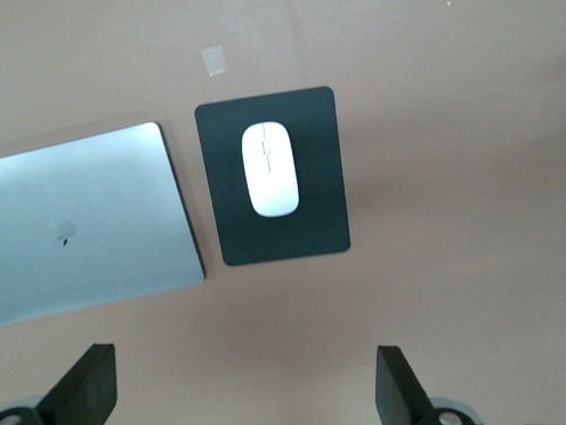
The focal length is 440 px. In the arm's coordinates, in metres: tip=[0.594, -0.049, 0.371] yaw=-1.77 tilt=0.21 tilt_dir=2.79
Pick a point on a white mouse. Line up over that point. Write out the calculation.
White mouse: pixel (269, 173)
Spot straight below the gripper: (276, 150)
Offset right in the image ≈ -0.008 m
Offset up in the image ≈ -0.026 m
Image right, in the arm's axes = (cos(yaw), sin(yaw)) = (cos(-1.77), sin(-1.77)) = (-0.198, -0.980)
Image up, in the arm's axes = (-sin(yaw), cos(yaw)) = (0.980, -0.198)
Move = offset right * image right + offset up * image up = -0.008 * (-0.198, -0.980) + (-0.026) * (0.980, -0.198) = (-0.024, 0.013) m
New position = tip + move = (0.594, -0.049) + (-0.024, 0.013) = (0.570, -0.036) m
Distance to move = sqrt((-0.024)^2 + 0.013^2) = 0.027 m
Lined up already (within 0.02 m)? 0.027 >= 0.02, so no
